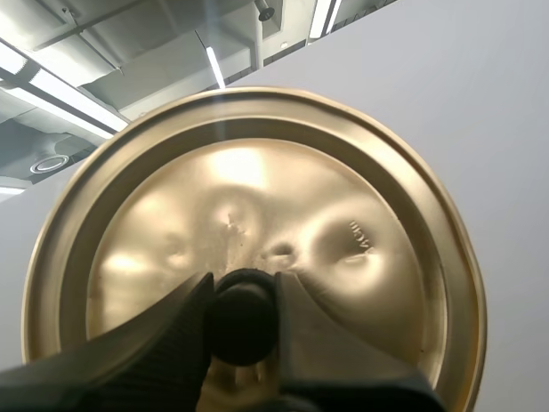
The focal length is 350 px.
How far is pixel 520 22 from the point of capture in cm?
33.1

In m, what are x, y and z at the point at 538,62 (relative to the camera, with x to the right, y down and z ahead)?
(0.256, -0.139, 0.326)

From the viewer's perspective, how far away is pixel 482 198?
322 millimetres

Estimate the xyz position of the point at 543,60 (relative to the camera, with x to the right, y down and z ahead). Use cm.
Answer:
(26.0, -14.1, 32.6)

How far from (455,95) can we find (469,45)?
0.178 ft

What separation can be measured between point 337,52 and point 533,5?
0.20 metres

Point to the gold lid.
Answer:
(260,197)

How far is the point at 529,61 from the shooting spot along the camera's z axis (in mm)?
327

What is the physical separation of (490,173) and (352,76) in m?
0.16

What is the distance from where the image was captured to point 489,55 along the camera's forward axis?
331 mm

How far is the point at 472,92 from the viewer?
32.9 centimetres

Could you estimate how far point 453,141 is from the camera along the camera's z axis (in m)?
0.33

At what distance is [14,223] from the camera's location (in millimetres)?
291

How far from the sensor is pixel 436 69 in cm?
33.4

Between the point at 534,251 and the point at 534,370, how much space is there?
106 mm
